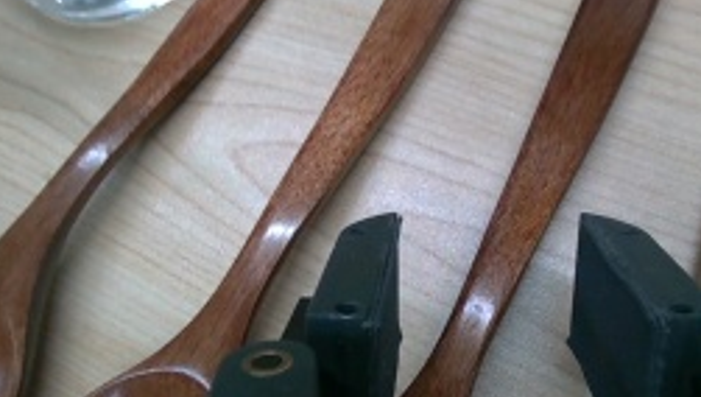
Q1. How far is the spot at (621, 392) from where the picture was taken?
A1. 7.3 centimetres

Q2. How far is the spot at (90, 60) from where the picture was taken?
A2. 16.1 centimetres

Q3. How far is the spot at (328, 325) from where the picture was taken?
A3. 7.1 centimetres

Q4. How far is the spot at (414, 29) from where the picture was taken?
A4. 13.9 centimetres

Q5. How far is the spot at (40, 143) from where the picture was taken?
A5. 15.5 centimetres

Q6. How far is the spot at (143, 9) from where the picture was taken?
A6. 16.1 centimetres

